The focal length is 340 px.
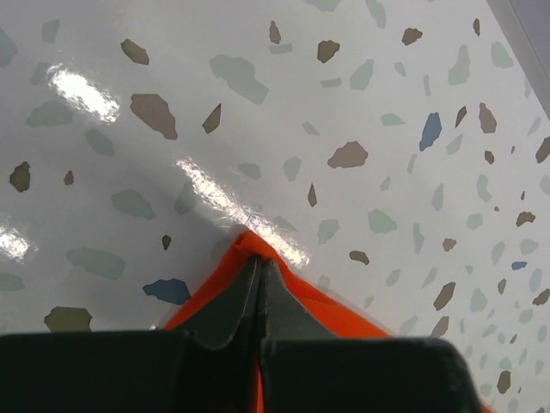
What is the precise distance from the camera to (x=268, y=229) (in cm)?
15.5

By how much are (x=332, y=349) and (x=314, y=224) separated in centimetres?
13.1

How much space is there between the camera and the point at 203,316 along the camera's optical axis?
0.084 meters

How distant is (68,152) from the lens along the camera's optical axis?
0.119 metres

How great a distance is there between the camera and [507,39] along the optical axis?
0.619 feet

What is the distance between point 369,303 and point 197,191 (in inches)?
4.48

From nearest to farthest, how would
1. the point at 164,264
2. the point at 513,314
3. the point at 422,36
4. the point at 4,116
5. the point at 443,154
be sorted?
the point at 4,116, the point at 164,264, the point at 422,36, the point at 443,154, the point at 513,314

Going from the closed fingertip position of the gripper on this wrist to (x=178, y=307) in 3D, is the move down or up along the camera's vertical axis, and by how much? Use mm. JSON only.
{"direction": "down", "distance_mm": 18}

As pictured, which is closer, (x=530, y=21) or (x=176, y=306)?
(x=176, y=306)

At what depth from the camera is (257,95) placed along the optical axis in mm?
141

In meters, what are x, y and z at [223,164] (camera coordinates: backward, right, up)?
(-0.141, -0.024, 0.019)

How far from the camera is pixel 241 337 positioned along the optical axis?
0.228 ft

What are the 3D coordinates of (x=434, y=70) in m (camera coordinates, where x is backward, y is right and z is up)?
(-0.174, 0.080, 0.072)

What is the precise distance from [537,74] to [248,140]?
18.8 cm

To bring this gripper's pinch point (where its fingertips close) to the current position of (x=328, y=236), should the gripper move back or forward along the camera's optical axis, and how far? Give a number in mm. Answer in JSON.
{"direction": "forward", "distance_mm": 20}

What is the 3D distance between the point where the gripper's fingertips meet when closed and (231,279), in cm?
1.6

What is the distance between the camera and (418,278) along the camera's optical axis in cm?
19.8

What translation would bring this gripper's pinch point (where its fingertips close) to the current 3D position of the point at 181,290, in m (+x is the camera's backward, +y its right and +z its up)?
(0.004, -0.035, -0.011)

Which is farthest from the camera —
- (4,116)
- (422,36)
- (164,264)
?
(422,36)

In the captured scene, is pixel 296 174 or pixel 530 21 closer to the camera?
pixel 296 174

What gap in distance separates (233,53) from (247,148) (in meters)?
0.038

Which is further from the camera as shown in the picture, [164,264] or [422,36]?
[422,36]

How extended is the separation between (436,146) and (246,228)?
11.5 cm

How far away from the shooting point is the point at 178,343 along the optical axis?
0.113 feet

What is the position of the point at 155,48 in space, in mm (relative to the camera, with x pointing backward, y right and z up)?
(-123, -47, 60)

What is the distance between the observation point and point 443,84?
17.7 centimetres
